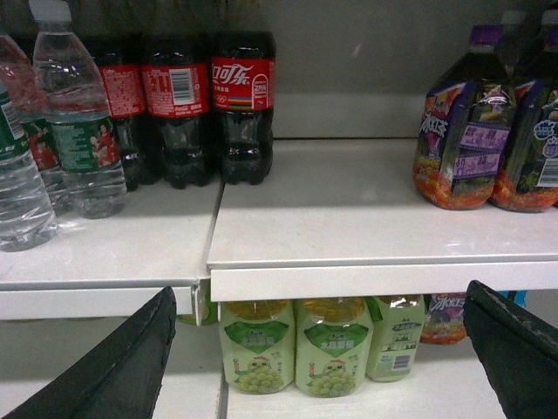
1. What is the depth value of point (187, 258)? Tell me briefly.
Maybe 0.352 m.
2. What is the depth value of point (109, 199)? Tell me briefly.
Maybe 0.406 m.
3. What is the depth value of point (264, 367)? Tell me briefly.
Maybe 0.454 m.
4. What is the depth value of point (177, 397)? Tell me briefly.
Maybe 0.484 m.
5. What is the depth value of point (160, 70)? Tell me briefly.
Maybe 0.392 m.
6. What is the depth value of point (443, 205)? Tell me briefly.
Maybe 0.421 m.
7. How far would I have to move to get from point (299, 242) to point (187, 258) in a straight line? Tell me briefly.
Approximately 0.116 m.
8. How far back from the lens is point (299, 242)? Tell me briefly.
Roughly 0.356 m.
